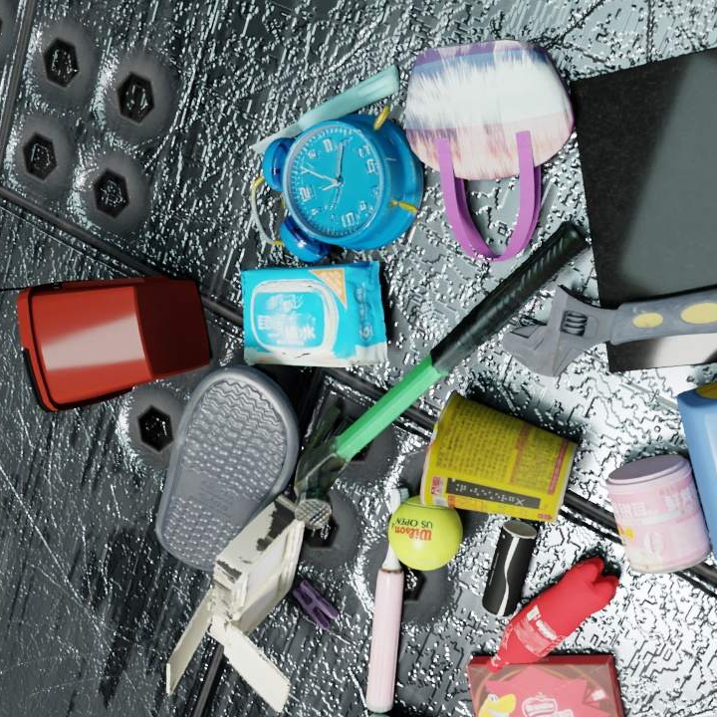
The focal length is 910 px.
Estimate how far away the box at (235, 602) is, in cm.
80.9
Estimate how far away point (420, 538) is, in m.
0.771
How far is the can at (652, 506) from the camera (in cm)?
71.7
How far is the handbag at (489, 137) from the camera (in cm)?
73.2
